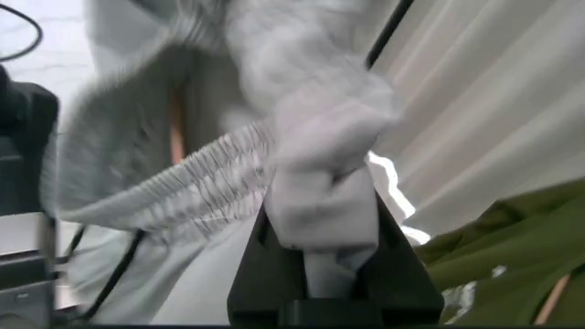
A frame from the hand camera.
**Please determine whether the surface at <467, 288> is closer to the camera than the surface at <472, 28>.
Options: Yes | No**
Yes

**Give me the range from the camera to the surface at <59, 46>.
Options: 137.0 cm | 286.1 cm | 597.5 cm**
137.0 cm

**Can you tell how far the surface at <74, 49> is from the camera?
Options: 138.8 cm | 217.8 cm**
138.8 cm

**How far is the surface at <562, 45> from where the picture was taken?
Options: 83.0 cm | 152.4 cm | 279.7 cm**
83.0 cm

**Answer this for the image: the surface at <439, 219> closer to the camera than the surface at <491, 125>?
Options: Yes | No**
No

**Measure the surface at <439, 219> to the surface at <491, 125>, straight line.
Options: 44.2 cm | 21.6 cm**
44.2 cm

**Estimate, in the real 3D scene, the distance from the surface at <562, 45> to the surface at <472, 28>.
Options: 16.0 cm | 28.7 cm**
28.7 cm

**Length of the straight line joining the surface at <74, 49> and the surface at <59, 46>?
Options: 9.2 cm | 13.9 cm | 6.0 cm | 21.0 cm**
6.0 cm

